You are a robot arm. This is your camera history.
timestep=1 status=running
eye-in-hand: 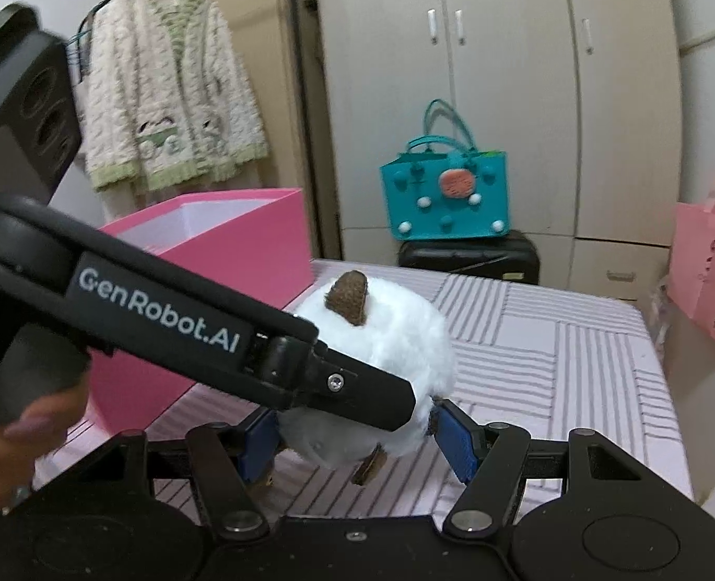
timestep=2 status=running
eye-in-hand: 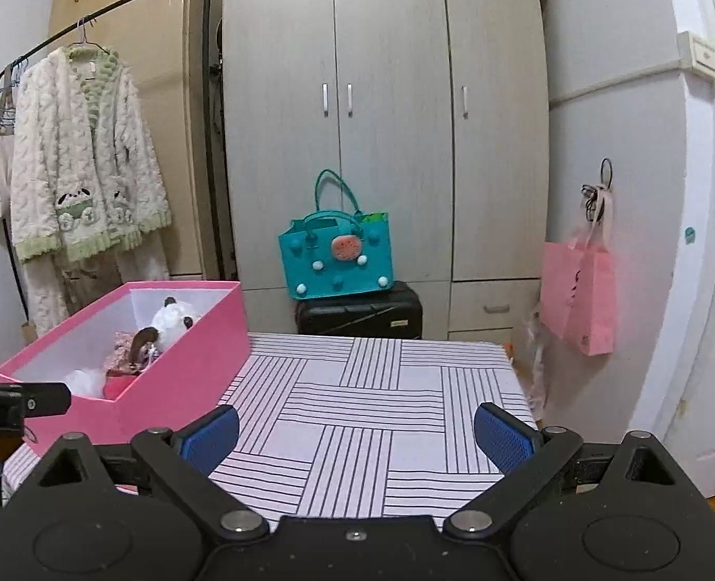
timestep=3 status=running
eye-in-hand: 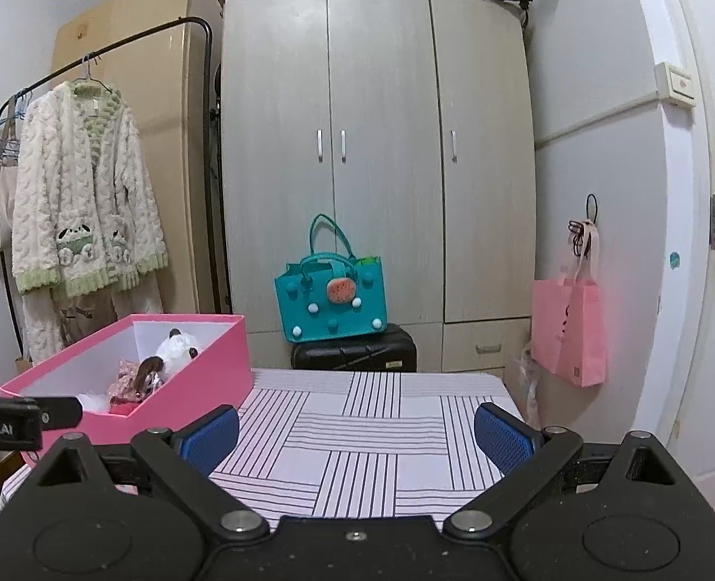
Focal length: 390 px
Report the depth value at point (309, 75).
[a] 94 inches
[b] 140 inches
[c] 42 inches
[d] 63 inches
c

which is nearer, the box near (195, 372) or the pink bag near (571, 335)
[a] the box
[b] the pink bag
a

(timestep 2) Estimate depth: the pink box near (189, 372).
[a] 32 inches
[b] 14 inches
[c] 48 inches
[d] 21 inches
b

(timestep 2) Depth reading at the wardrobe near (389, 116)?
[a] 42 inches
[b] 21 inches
a

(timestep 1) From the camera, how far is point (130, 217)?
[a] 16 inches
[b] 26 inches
a

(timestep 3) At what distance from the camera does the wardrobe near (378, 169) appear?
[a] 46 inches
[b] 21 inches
a

